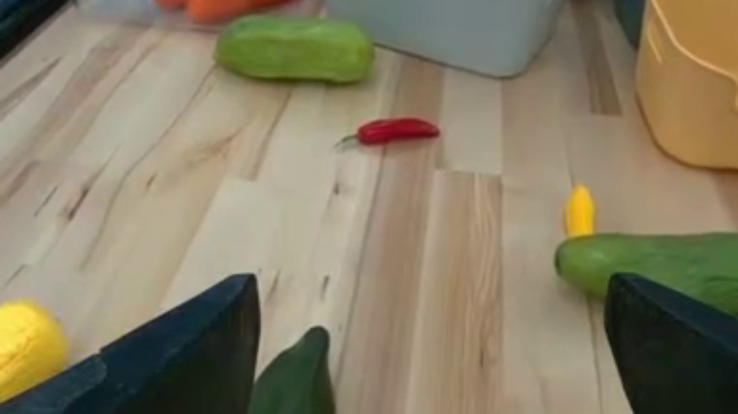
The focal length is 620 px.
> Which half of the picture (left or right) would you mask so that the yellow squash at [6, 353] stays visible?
Right
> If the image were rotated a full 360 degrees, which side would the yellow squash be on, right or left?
Left
